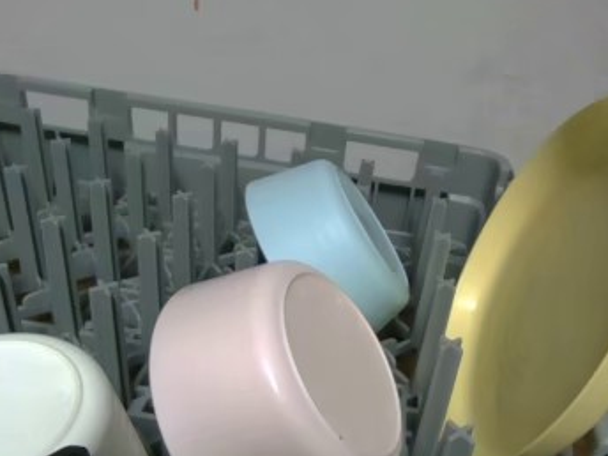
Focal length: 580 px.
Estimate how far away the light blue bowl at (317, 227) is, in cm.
32.2
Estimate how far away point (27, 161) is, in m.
0.482
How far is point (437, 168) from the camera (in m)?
0.482
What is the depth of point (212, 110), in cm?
49.7
